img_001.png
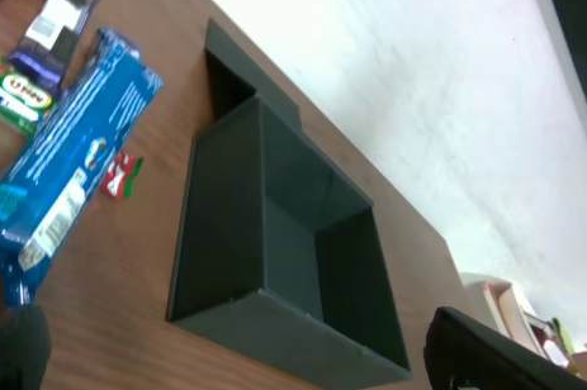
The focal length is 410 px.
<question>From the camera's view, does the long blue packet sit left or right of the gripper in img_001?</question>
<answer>left</answer>
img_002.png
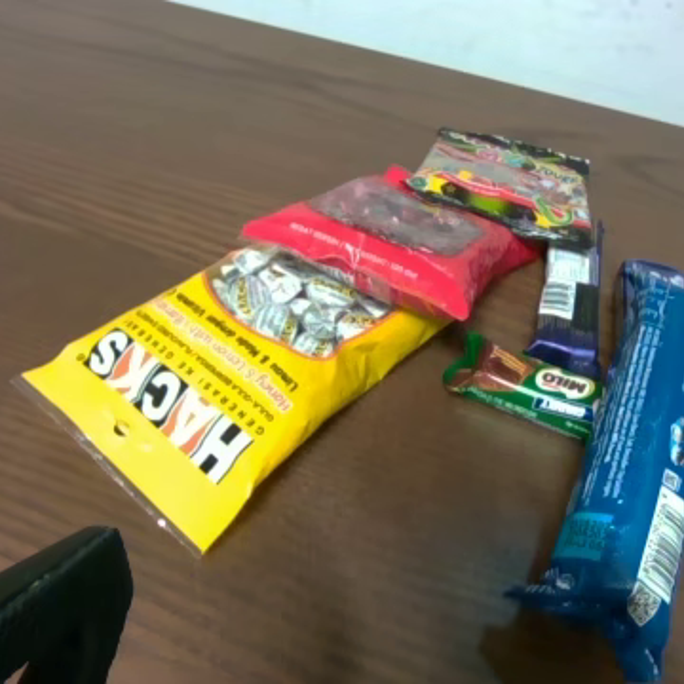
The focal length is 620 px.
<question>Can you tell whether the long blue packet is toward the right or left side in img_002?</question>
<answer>right</answer>
